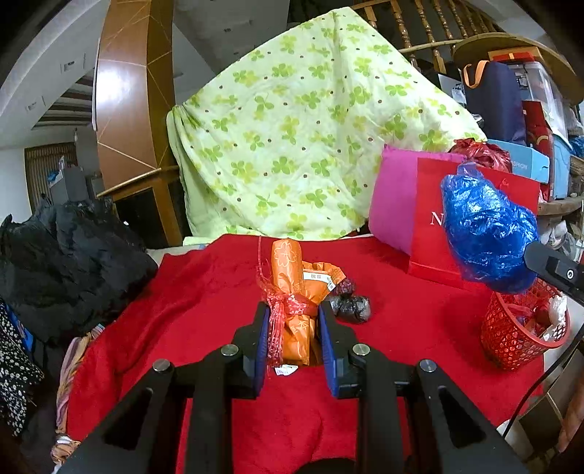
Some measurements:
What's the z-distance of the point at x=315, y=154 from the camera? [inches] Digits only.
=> 41.6
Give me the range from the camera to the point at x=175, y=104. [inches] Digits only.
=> 39.7
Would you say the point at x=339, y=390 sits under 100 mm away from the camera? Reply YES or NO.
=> YES
